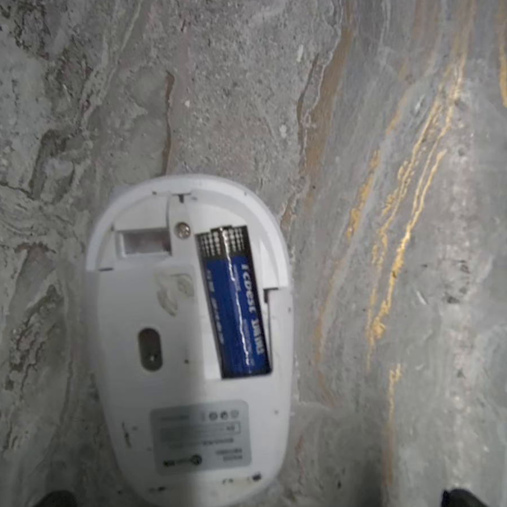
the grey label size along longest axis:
2.9 centimetres
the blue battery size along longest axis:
4.1 centimetres
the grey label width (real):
2.0 centimetres
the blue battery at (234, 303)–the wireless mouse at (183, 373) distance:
2.4 centimetres
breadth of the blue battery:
1.4 centimetres
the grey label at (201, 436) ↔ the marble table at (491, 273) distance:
10.6 centimetres
